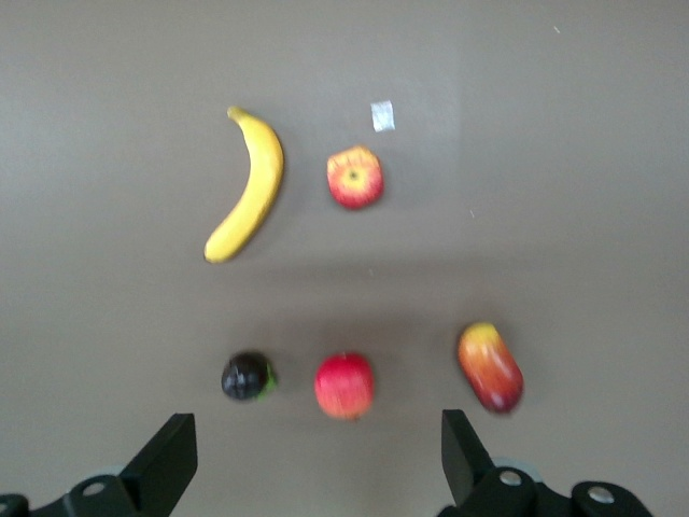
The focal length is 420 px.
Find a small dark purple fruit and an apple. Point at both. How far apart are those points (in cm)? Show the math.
Small dark purple fruit: pixel (248, 374), depth ≈ 52.3 cm
Apple: pixel (342, 385), depth ≈ 50.5 cm
Gap in the image plane ≈ 11.9 cm
Depth gap = 52.3 - 50.5 = 1.8 cm
Straight-line distance = √(gap in the image plane² + depth gap²) = √(11.9² + 1.8²) = 12.0 cm
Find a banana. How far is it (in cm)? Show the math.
Location: (235, 231)
Opposite edges: (236, 253), (259, 118)
Span in pixels = √((259 - 236)² + (253 - 118)²) = 137 px
True span ≈ 16.6 cm
Depth = focal length · true span / span in pixels = 420 · 16.6 / 137 = 50.9 cm
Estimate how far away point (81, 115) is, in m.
0.520
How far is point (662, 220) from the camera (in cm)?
49.8
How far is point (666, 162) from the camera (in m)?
0.485
